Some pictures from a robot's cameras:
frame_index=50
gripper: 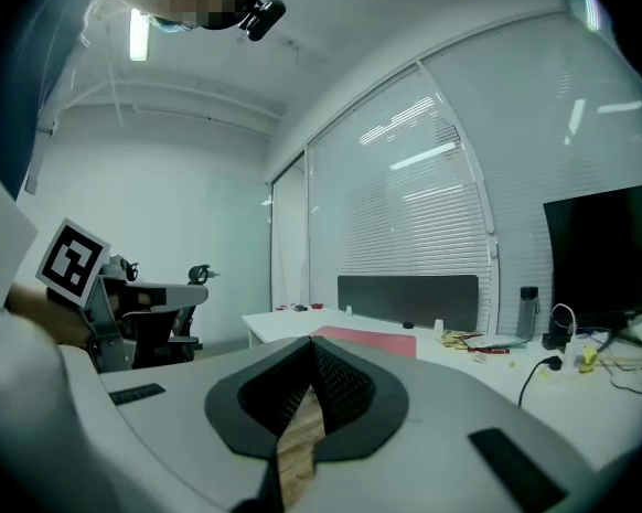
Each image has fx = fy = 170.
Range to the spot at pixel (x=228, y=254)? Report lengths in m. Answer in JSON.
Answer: {"answer_m": 1.89}
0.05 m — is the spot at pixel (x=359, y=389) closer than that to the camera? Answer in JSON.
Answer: {"answer": false}
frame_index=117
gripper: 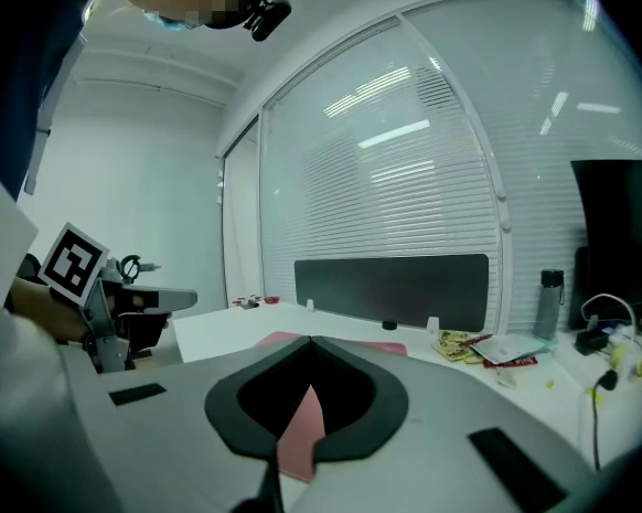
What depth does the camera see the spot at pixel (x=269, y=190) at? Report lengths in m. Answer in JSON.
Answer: {"answer_m": 1.06}
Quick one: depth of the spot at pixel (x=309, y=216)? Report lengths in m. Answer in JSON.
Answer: {"answer_m": 0.84}
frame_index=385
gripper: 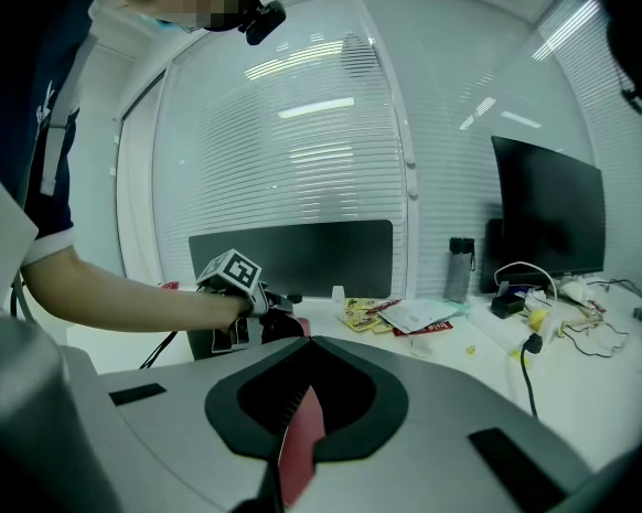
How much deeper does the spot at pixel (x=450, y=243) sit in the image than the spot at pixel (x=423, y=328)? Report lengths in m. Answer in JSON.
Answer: {"answer_m": 0.08}
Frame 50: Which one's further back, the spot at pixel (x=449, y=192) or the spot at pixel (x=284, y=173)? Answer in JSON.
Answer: {"answer": "spot at pixel (x=284, y=173)"}
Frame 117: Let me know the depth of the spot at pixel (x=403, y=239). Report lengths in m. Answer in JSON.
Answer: {"answer_m": 0.57}
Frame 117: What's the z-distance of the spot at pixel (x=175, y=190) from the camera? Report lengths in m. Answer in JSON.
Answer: {"answer_m": 1.35}
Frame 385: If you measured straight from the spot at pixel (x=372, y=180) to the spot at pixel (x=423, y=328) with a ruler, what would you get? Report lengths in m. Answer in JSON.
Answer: {"answer_m": 0.42}
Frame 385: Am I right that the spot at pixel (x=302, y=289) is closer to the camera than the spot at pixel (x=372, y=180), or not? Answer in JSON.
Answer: {"answer": false}
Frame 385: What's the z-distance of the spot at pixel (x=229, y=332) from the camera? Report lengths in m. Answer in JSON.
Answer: {"answer_m": 0.23}
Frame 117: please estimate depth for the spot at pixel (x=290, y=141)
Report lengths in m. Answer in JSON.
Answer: {"answer_m": 0.92}
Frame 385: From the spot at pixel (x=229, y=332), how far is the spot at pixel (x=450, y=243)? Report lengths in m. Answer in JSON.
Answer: {"answer_m": 0.57}
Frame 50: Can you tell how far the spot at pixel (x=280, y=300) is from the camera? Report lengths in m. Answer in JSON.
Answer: {"answer_m": 2.11}
